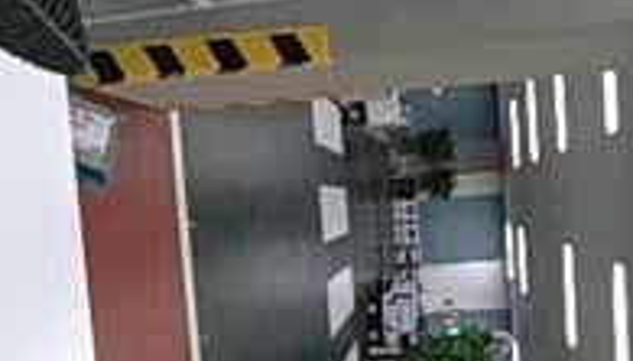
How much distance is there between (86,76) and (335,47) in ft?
2.49

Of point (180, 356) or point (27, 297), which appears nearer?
point (27, 297)

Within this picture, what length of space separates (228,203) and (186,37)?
177.8 cm

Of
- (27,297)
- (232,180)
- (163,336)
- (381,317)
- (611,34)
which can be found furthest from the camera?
(381,317)

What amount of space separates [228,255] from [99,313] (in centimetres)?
150.3

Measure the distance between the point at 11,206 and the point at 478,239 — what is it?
1062.7 cm

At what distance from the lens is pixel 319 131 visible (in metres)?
7.13

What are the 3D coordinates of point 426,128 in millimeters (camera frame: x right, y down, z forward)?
(1753, -802, 11134)

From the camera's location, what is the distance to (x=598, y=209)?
22.358 ft

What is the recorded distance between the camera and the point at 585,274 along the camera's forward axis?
24.523 feet

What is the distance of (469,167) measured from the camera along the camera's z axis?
35.803ft

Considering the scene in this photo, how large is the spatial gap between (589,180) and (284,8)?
19.437 feet

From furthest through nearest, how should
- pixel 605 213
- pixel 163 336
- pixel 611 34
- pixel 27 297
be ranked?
pixel 605 213, pixel 163 336, pixel 611 34, pixel 27 297

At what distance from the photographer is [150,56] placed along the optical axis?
7.137 feet

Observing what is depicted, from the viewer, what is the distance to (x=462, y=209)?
35.507 feet

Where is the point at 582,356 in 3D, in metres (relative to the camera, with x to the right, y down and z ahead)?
(3.064, 2.010, 7.731)

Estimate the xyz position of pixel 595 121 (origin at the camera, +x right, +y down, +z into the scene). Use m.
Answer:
(2.731, -0.570, 6.778)

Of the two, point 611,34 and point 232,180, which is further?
point 232,180

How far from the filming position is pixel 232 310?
368.2cm

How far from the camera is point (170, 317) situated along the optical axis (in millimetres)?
2837

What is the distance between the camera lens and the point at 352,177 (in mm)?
9629

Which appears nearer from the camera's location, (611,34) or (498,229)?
(611,34)

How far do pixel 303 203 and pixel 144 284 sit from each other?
339.9 cm
